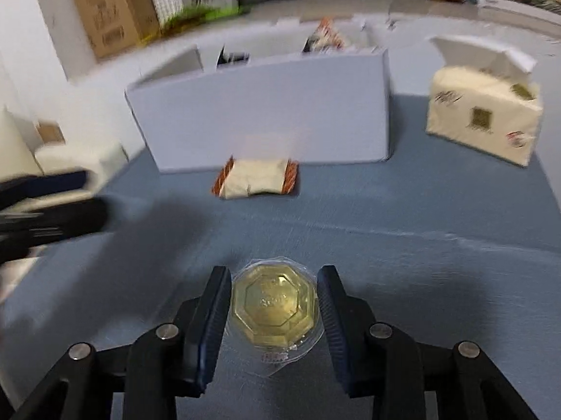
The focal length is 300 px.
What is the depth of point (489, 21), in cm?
29.6
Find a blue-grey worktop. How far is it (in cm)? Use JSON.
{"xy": [447, 250], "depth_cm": 20.2}
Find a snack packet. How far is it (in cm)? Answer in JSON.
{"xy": [256, 177], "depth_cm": 29.7}
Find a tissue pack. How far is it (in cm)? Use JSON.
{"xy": [483, 116], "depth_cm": 24.9}
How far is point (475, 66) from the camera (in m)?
0.248
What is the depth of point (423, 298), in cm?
17.9
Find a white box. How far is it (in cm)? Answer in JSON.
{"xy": [271, 111], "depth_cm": 28.7}
